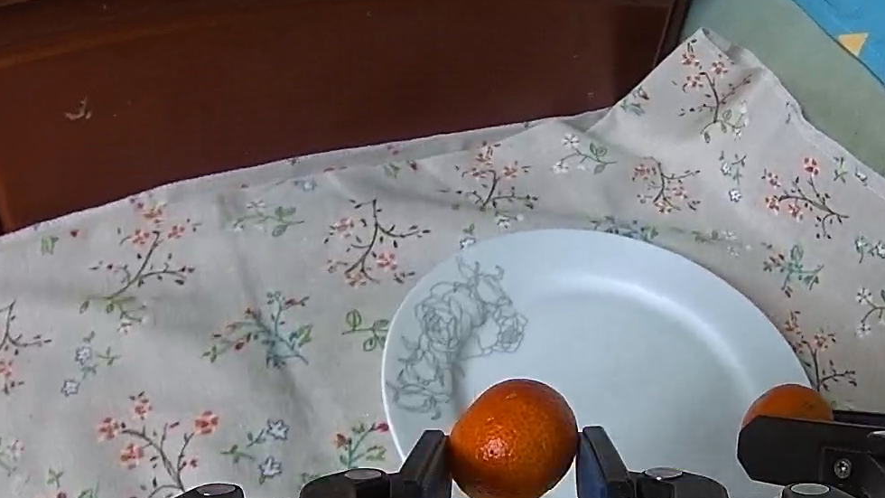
1. How much jaw opening does the orange near 515,443 require?
Roughly 3.0 cm
2. From the camera's point of view, is the orange near 515,443 or the floral cloth near 28,390 farther away?
The floral cloth
3. How far is the white plate near 650,345 from where the picture was taken?
Roughly 33.1 cm
